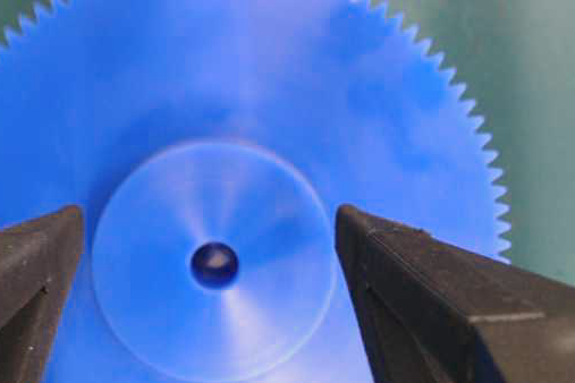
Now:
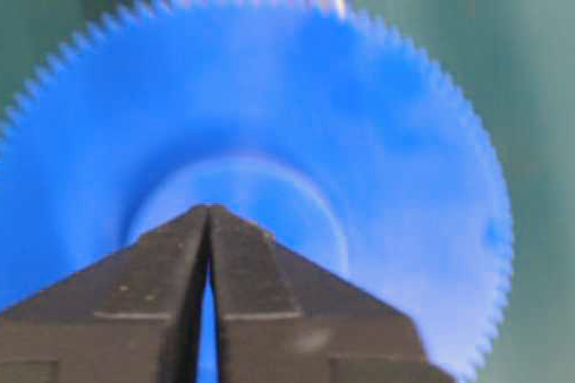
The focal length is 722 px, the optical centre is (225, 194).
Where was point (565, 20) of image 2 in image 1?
out of view
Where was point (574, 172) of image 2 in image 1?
out of view
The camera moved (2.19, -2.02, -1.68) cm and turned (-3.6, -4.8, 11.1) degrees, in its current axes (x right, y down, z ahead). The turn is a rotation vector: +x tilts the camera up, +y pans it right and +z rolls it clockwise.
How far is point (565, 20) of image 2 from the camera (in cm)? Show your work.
Match in image 1: out of view, so can't triangulate
Depth by eye ≈ 26.7 cm
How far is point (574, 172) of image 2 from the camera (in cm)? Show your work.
Match in image 1: out of view, so can't triangulate
Depth by eye ≈ 27.4 cm
